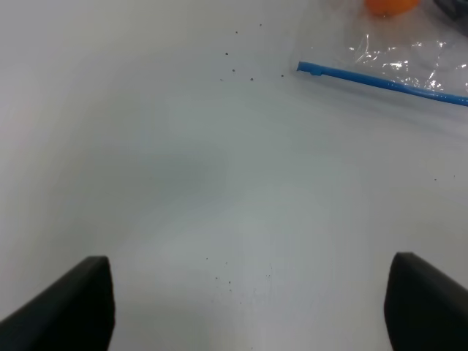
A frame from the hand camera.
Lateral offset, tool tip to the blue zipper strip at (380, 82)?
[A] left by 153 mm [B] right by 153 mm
[B]
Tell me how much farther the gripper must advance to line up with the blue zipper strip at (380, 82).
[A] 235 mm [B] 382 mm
[B]
